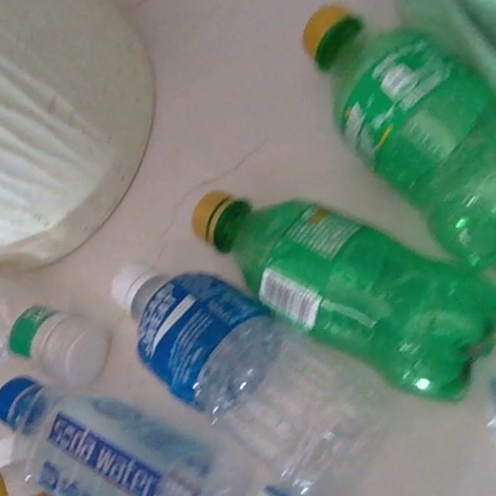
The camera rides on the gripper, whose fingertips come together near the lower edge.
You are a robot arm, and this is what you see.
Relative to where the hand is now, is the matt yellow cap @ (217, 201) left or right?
left
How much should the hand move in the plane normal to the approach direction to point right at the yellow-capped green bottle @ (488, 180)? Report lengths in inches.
4 right, 1 up
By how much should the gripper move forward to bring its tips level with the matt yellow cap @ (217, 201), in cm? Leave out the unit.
20
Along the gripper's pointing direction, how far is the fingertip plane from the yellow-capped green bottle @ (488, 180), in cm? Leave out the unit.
14
